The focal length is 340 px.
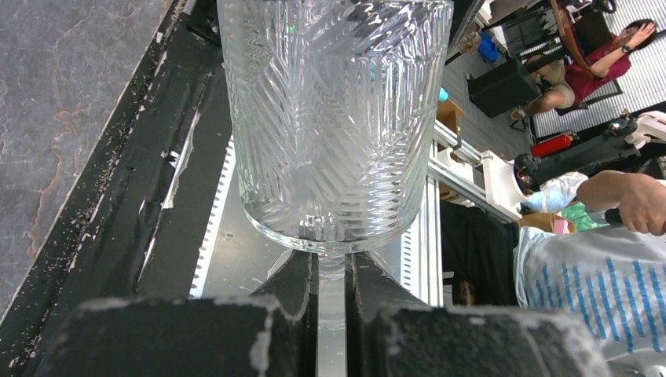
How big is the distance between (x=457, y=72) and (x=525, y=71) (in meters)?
0.549

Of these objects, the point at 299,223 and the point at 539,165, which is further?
the point at 539,165

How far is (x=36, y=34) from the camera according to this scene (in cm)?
35.6

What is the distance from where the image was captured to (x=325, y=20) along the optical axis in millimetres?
74

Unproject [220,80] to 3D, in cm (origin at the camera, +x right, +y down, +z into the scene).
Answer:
(-16.8, -15.6, 48.1)

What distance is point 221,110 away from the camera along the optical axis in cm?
46.9

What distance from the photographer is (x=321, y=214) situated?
96 mm

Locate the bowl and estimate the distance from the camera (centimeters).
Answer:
(334, 118), 8.4 centimeters

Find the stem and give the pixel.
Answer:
(331,315)

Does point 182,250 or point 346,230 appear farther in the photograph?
point 182,250

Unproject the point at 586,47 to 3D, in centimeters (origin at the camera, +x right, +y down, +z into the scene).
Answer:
(198.3, -114.2, 269.5)

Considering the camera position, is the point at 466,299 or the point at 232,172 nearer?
the point at 232,172

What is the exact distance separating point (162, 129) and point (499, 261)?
914mm

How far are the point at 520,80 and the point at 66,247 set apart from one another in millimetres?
3184

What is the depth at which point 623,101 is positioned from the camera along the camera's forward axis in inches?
125.90

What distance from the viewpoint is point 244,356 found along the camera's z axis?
0.030 metres

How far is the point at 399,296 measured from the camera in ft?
0.255

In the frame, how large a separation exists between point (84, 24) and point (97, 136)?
0.138 metres

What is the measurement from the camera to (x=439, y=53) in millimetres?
90
